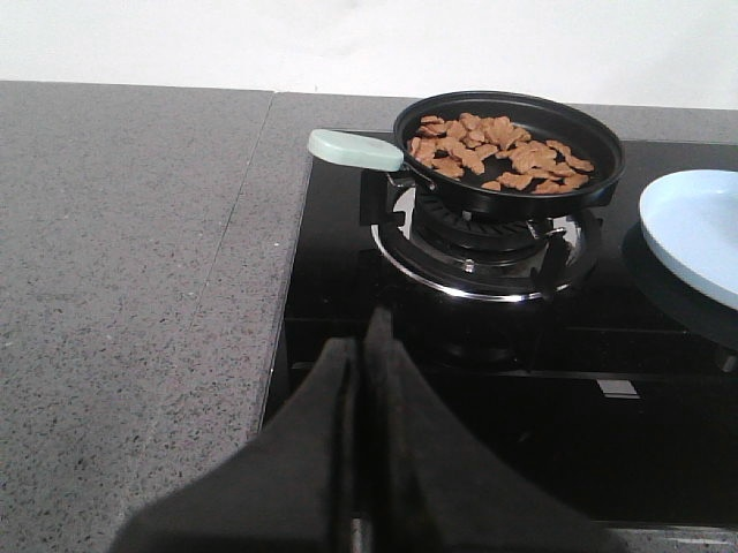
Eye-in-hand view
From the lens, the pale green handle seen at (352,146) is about 329 mm away.
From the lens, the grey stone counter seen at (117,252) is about 435 mm away.
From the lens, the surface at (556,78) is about 668 mm away.
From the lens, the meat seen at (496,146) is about 444 mm away.
